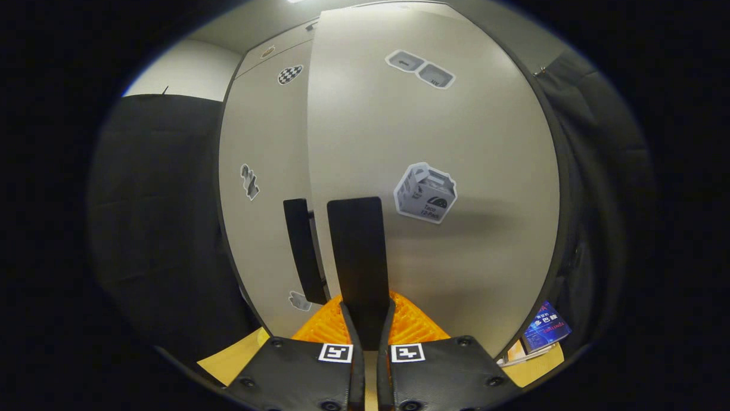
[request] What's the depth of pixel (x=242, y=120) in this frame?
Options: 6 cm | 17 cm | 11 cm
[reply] 17 cm
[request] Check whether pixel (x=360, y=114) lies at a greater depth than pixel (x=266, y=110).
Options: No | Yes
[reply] No
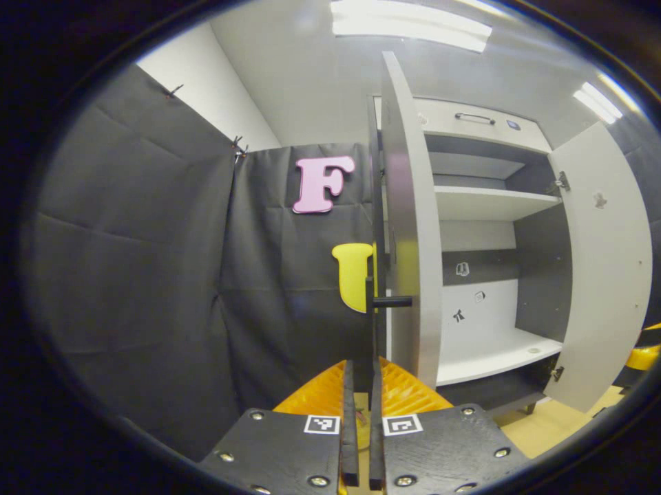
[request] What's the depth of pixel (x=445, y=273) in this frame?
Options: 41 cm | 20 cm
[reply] 20 cm
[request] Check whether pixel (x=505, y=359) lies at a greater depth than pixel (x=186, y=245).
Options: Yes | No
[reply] No
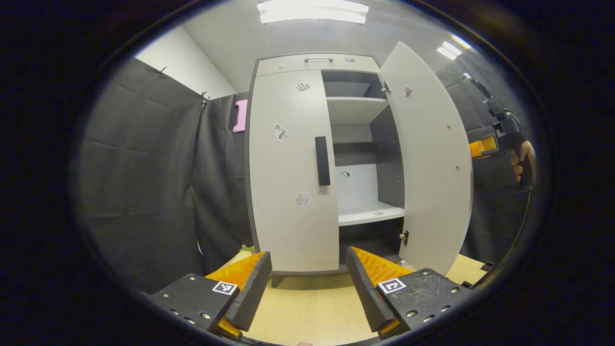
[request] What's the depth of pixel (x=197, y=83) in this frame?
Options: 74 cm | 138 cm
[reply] 138 cm
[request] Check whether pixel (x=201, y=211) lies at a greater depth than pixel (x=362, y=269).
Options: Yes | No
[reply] Yes
